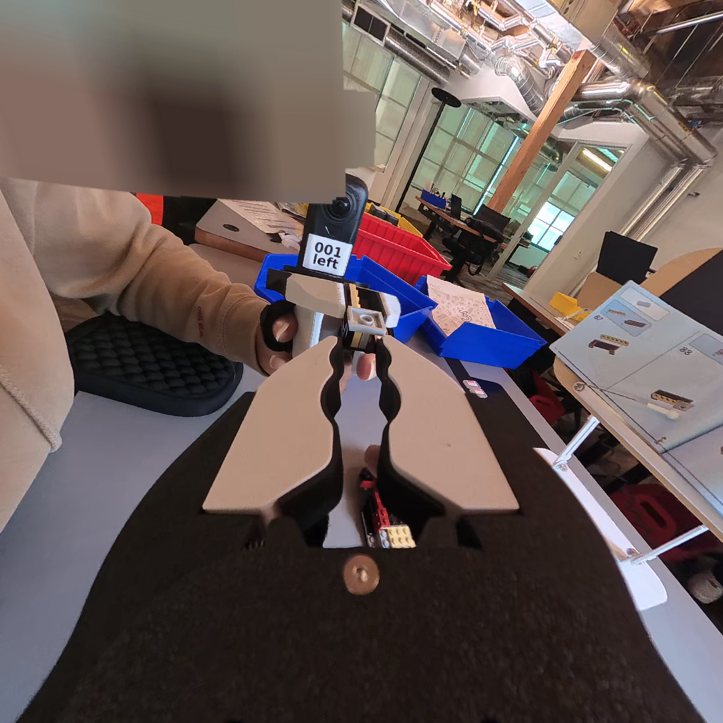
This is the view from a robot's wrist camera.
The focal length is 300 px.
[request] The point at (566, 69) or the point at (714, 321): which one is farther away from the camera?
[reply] point at (566, 69)
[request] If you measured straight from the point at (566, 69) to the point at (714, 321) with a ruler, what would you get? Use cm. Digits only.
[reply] 494
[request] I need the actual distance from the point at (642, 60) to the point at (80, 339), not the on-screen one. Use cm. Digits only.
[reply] 515
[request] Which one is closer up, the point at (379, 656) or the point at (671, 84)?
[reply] point at (379, 656)
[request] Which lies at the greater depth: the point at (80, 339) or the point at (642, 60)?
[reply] point at (642, 60)
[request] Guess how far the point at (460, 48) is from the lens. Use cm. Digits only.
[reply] 487
